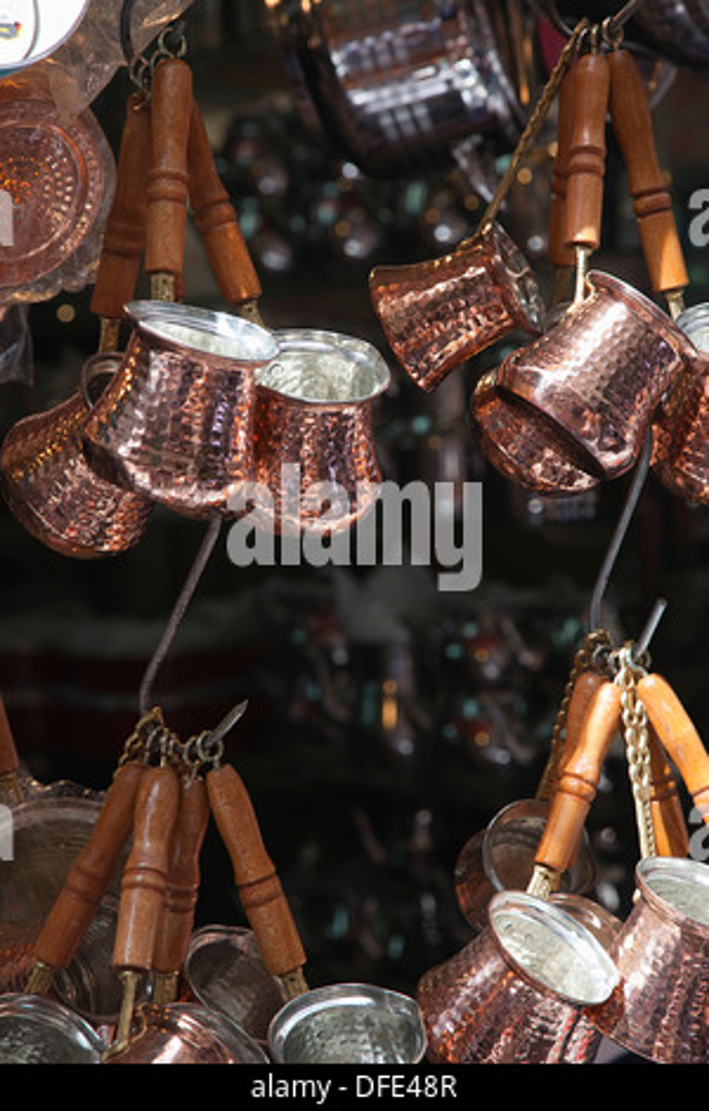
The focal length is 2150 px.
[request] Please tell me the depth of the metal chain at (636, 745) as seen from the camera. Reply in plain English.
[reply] From the lens, the metal chain at (636, 745) is about 895 millimetres away.
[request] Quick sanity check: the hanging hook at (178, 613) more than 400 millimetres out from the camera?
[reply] yep
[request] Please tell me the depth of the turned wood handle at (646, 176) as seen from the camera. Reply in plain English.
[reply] The turned wood handle at (646, 176) is at a depth of 900 millimetres.
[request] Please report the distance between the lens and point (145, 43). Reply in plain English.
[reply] The range from the camera to point (145, 43) is 918 millimetres.
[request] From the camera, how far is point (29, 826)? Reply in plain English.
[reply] From the viewpoint of this photo, point (29, 826) is 979 millimetres away.
